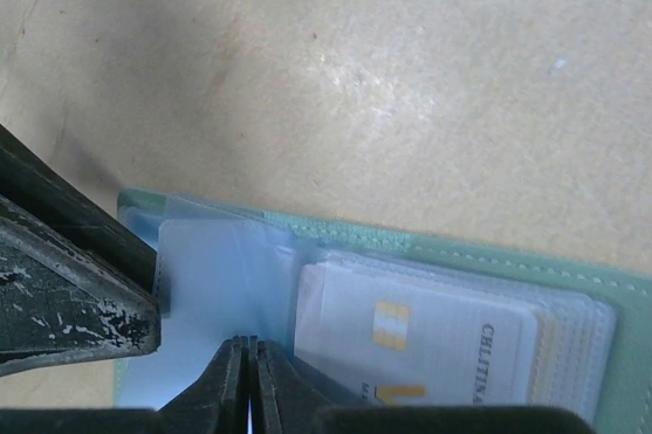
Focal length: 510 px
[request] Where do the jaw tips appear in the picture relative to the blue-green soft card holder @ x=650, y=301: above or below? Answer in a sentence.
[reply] The jaw tips appear below the blue-green soft card holder @ x=650, y=301 in the picture.
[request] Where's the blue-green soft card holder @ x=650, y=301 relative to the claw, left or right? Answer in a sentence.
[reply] Compared with the jaws, the blue-green soft card holder is off to the right.
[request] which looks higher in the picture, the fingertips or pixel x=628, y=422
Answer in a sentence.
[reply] In the picture, the fingertips appear higher than pixel x=628, y=422.
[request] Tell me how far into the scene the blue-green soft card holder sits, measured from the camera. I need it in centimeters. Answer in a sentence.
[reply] The photo places the blue-green soft card holder at a depth of 10.7 cm.
